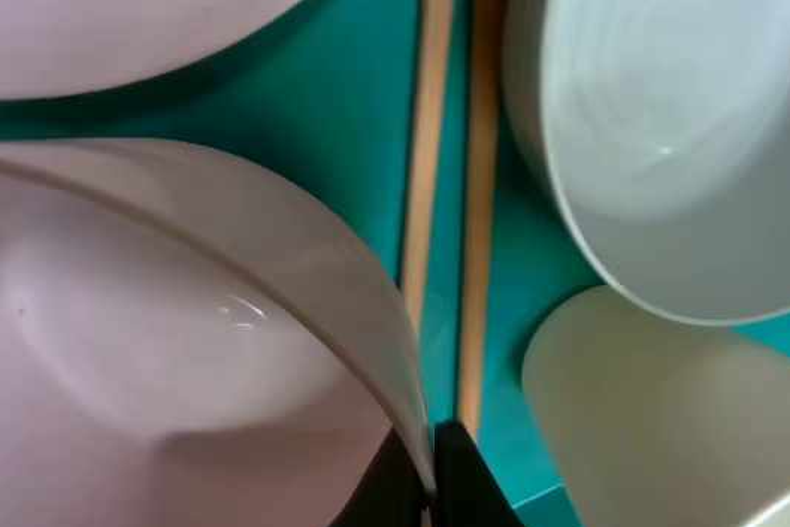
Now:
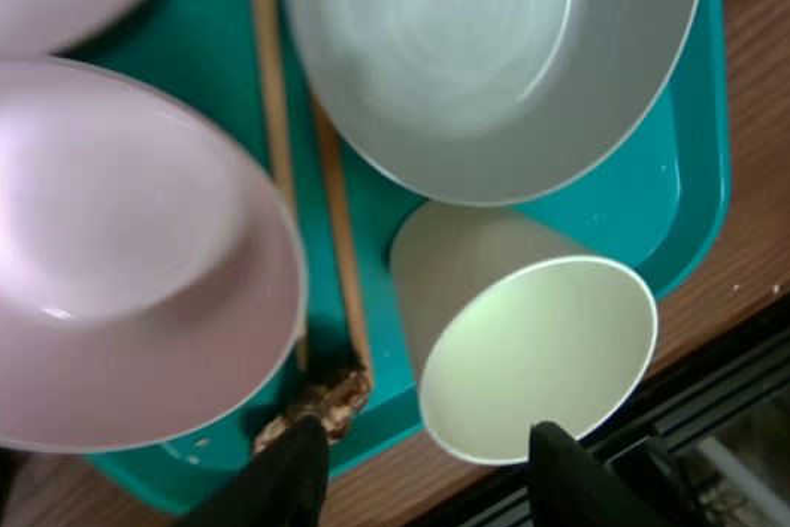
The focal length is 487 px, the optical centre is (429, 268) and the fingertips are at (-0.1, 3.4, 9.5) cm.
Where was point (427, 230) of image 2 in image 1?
[591, 334]
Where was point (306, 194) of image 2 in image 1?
[438, 282]
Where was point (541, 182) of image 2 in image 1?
[773, 301]
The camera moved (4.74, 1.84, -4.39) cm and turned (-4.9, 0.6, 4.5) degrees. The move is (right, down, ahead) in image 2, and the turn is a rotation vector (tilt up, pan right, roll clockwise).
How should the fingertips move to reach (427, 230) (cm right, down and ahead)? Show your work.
In image 1: (591, 334)
Lens distortion: small
With the camera's turn undone = (591, 334) rotated by (4.9, -0.6, -4.5) degrees = (587, 279)
Disparity in x = 587 - 427 = 160 px
Pixels from centre = 587 - 429 = 158 px
Depth = (focal length * move right - pixels from centre * move ahead) / disparity = (487 * 4.74 - 158 * (-4.39)) / 160 = (2308.38 - (-693.62)) / 160 = 3002 / 160 = 18.8 cm
Right of the camera = (x - centre x) * depth / focal length = (427 - 429) * 18.8 / 487 = -0.1 cm
Down from the camera = (y - centre y) * depth / focal length = (230 - 268) * 18.8 / 487 = -1.5 cm
Offset = (right, down, depth) - fingertips = (-0.1, -1.5, 18.8) - (-0.1, 3.4, 9.5) = (0.0, -4.9, 9.3) cm
Between the fingers? no
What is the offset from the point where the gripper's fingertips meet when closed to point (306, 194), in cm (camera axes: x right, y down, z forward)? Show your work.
In image 1: (438, 282)
Lens distortion: small
With the camera's turn undone = (438, 282) rotated by (4.9, -0.6, -4.5) degrees = (432, 240)
Disparity in x = 432 - 306 = 126 px
Pixels from centre = 432 - 429 = 3 px
Depth = (focal length * move right - pixels from centre * move ahead) / disparity = (487 * 4.74 - 3 * (-4.39)) / 126 = (2308.38 - (-13.17)) / 126 = 2321.55 / 126 = 18.4 cm
Right of the camera = (x - centre x) * depth / focal length = (306 - 429) * 18.4 / 487 = -4.6 cm
Down from the camera = (y - centre y) * depth / focal length = (194 - 268) * 18.4 / 487 = -2.8 cm
Offset = (right, down, depth) - fingertips = (-4.6, -2.8, 18.4) - (-0.1, 3.4, 9.5) = (-4.5, -6.2, 8.9) cm
Between the fingers? no
